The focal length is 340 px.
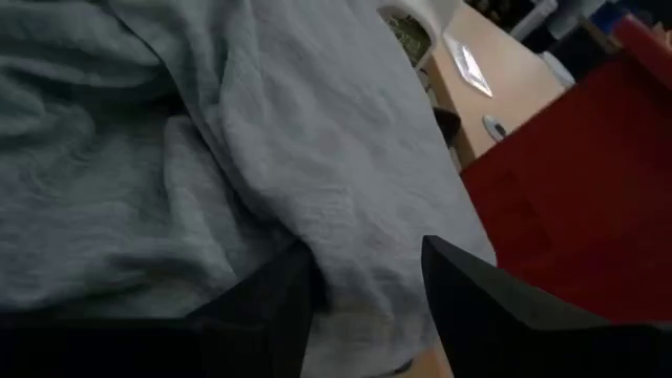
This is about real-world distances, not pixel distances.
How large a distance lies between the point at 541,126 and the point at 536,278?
14.5 centimetres

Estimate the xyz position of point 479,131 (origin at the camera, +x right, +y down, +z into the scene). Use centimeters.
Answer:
(21.9, -9.0, 52.2)

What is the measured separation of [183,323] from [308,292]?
6.0 centimetres

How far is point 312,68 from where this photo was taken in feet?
0.449

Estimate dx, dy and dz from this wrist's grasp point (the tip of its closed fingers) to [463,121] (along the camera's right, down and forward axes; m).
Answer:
(0.180, -0.123, 0.403)

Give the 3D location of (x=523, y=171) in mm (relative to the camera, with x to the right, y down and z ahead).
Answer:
(181, -18, 329)

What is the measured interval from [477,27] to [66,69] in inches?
38.70

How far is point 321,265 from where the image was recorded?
0.099 metres

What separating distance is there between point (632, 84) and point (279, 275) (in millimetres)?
325

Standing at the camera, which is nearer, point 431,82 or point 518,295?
point 518,295

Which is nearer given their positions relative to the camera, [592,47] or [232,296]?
[232,296]

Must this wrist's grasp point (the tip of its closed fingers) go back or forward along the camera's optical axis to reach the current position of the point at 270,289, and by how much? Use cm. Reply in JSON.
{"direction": "back", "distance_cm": 4.0}

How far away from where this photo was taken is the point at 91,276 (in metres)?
0.091

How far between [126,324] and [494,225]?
1.174 feet

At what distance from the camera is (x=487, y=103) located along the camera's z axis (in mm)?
612

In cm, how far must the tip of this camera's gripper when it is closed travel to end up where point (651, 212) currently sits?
23.9

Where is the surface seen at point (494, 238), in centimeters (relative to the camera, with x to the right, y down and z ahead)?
(15.7, 4.8, 33.9)

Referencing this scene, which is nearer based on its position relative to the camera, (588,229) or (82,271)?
(82,271)

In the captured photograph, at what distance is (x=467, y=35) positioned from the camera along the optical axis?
0.791 meters

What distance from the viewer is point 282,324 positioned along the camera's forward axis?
0.227 ft

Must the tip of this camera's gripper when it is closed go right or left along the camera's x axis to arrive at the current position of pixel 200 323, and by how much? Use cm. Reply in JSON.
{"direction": "left", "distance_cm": 2.6}

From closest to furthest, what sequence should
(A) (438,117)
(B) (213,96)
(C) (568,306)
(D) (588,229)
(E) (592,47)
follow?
(C) (568,306) → (B) (213,96) → (D) (588,229) → (A) (438,117) → (E) (592,47)

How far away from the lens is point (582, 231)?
10.57 inches

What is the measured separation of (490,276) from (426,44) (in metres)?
0.364

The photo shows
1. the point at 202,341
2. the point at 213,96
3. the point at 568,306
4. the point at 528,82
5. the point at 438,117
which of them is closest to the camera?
the point at 202,341

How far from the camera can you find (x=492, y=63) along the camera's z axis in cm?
77.3

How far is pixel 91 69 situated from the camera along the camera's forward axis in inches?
4.25
